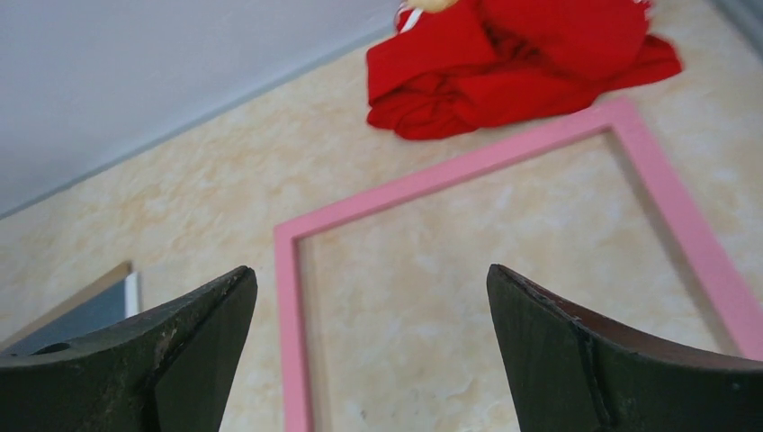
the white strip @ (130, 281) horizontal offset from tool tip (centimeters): 30.3 to the left
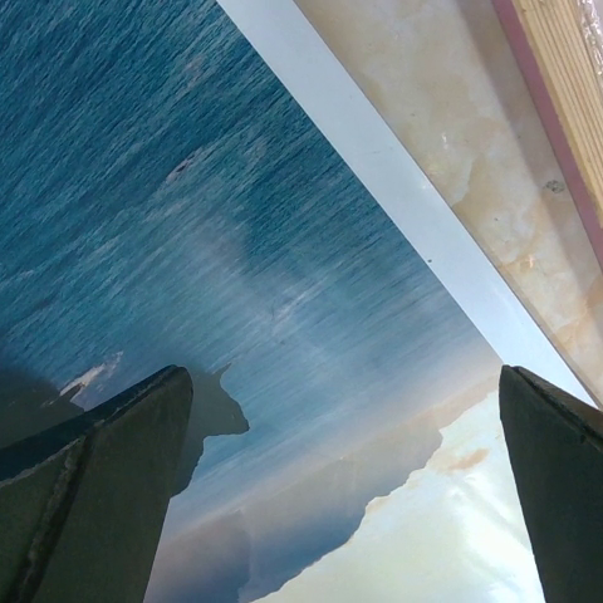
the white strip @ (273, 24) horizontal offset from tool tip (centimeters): 2.0 to the left
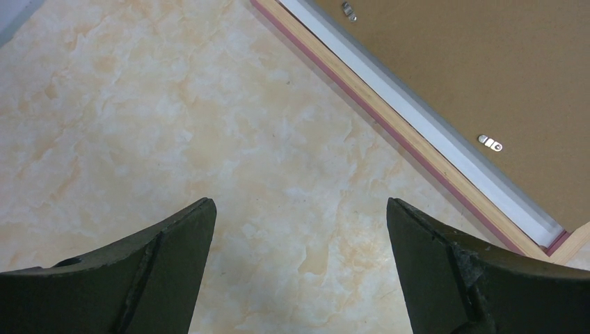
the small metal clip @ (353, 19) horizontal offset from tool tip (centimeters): 6.0 to the right
